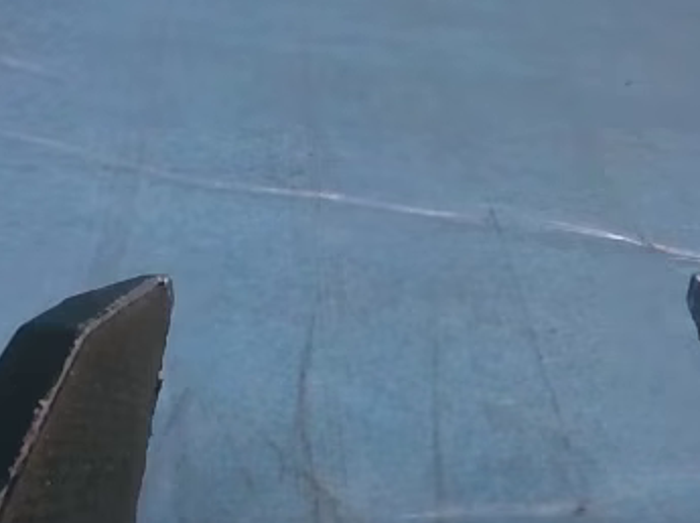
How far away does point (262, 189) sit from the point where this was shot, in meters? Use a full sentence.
Relative to the camera, point (262, 189) sits at a depth of 0.187m.
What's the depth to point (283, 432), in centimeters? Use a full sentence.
Along the camera's viewing axis, point (283, 432) is 13.9cm out.
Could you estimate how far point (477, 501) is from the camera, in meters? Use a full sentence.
Point (477, 501) has a depth from the camera of 0.136m.
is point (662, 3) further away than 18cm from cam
yes
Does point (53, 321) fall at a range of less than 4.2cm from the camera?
no
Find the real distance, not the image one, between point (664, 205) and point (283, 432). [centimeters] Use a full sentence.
The real-world distance between point (664, 205) and point (283, 432) is approximately 12.9cm.
